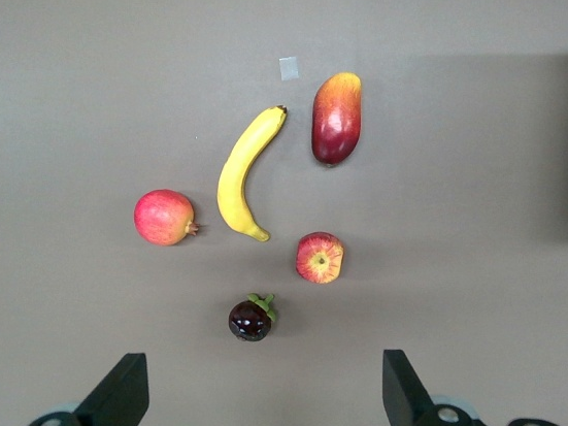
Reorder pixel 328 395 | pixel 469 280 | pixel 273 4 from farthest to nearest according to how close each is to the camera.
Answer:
pixel 328 395 > pixel 469 280 > pixel 273 4

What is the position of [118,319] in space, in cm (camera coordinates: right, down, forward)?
(-25.5, 16.3, 61.8)

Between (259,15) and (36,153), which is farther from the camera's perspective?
(36,153)

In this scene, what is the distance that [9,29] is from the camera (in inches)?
22.18

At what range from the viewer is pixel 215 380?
0.624m

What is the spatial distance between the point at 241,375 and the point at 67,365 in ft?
0.910

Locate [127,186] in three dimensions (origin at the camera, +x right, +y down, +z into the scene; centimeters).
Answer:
(-22.9, -3.9, 58.7)

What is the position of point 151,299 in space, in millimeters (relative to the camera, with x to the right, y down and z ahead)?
(-202, 132, 611)

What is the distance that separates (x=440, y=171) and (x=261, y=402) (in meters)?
0.443

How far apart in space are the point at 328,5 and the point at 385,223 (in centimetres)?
30.9

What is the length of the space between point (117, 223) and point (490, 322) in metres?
0.573

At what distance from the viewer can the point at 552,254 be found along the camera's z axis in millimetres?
563

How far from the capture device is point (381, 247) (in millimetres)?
578

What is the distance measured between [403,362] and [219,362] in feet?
1.756

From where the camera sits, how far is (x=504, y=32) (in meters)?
0.524

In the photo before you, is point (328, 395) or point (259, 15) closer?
point (259, 15)

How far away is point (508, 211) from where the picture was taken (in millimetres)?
559

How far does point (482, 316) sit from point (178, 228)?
1.499 ft

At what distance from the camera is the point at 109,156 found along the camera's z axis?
582 mm

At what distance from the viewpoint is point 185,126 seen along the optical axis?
569 millimetres

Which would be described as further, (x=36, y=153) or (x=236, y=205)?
(x=36, y=153)

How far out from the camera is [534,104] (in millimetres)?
536

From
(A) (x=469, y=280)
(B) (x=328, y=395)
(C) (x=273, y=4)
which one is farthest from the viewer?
(B) (x=328, y=395)
